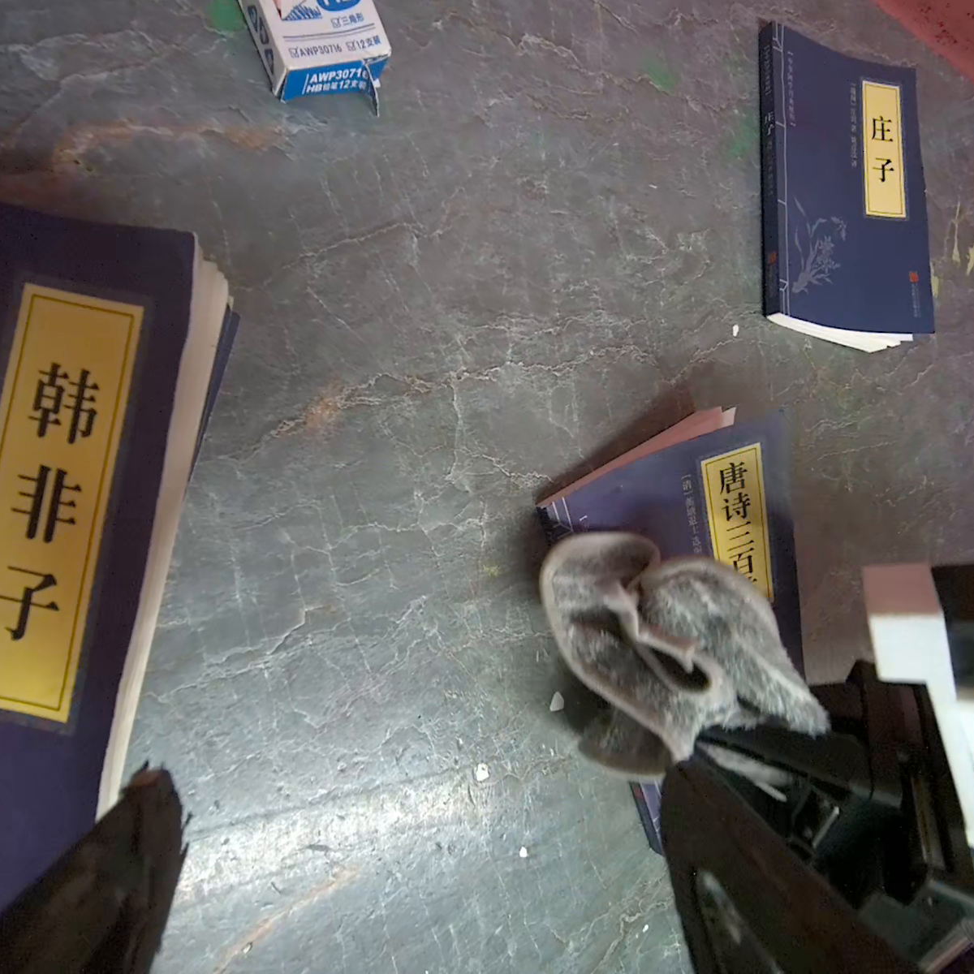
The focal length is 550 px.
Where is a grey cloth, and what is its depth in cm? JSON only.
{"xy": [668, 634], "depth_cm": 22.7}
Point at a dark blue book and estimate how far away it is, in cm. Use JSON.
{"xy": [696, 492], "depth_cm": 28.6}
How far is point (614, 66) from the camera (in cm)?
30.0
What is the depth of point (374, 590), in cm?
22.3
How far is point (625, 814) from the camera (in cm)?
28.0
